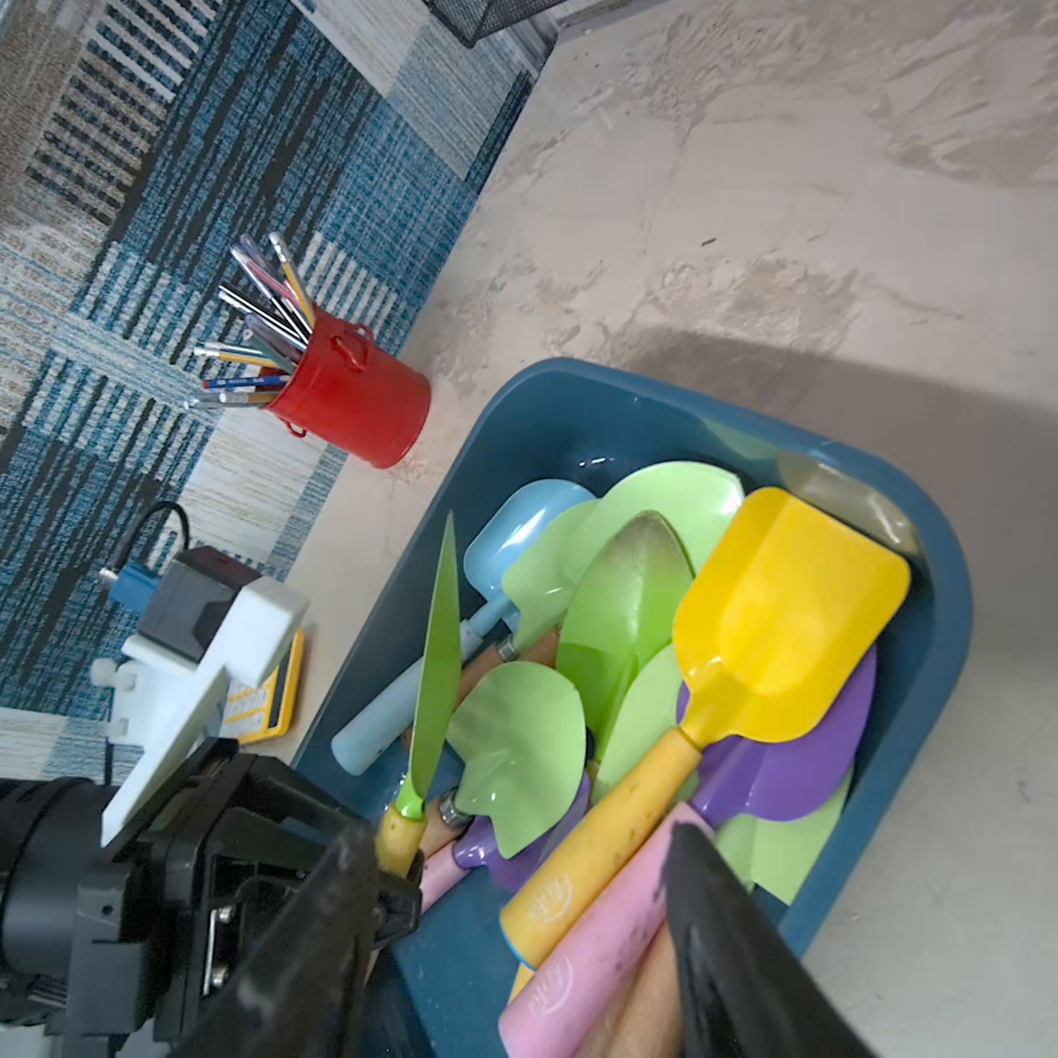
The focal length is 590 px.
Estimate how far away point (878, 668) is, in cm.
22.2
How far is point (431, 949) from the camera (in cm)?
32.7
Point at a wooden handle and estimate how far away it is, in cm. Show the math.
Pixel: (616, 828)
Edges: (512, 948), (688, 740)
Apparent span = √((688 − 512)² + (948 − 740)²) = 272 px
Actual span ≈ 10.2 cm
Distance from the camera = focal length × actual span / apparent span = 590 × 10.2 / 272 = 22.1 cm
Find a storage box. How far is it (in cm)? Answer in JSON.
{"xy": [581, 424], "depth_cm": 32.7}
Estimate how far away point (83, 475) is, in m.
0.562
